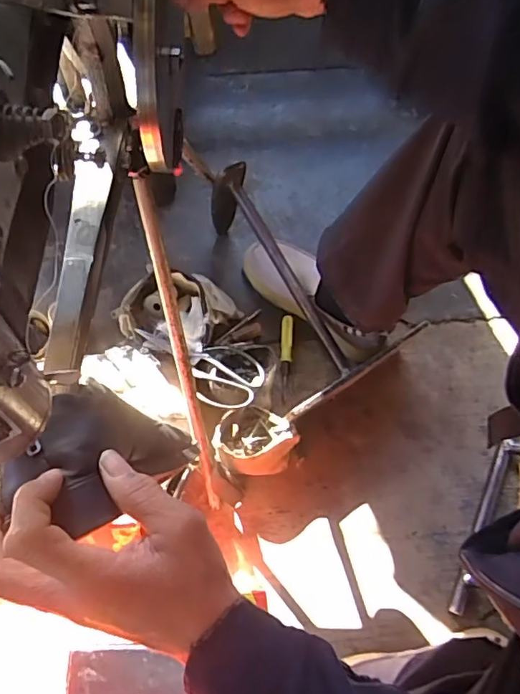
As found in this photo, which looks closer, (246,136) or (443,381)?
(443,381)

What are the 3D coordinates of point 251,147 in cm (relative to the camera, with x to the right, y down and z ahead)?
(-2.0, -37.3, 103.9)

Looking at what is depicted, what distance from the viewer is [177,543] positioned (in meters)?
0.28

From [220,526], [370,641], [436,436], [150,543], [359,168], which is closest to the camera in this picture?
[150,543]

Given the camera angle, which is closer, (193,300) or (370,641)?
(370,641)

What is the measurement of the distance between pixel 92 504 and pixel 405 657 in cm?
45.9

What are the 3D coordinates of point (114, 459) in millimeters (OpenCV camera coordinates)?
(-86, 67, 305)

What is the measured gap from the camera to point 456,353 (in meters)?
0.82

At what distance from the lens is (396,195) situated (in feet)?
1.86

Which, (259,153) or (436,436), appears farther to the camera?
(259,153)

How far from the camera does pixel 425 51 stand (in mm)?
386

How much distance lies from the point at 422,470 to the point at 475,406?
0.413 ft

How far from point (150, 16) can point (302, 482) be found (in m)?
0.55

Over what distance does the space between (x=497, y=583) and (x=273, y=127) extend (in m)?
0.95

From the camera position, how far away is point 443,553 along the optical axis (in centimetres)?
68.1

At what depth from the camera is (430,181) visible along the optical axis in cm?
50.5

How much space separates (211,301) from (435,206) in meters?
0.34

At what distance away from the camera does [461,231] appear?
486 millimetres

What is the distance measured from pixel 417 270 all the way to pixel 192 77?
0.73m

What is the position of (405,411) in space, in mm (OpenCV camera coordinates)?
(207, 94, 781)

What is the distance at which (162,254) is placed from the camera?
0.54 meters

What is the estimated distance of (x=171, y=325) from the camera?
575 mm

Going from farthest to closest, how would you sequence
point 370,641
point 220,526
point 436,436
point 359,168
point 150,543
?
point 359,168
point 436,436
point 220,526
point 370,641
point 150,543
